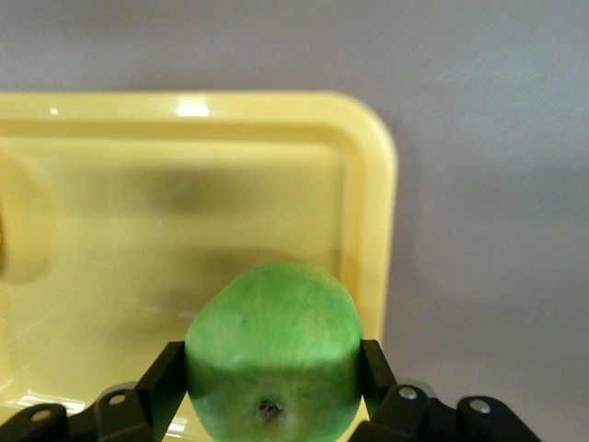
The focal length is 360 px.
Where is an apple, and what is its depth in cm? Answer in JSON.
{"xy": [272, 344], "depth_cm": 12.2}
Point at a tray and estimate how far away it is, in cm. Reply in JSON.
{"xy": [142, 198], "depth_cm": 22.2}
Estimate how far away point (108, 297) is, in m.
0.24
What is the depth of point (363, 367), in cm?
14.0
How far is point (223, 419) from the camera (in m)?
0.12
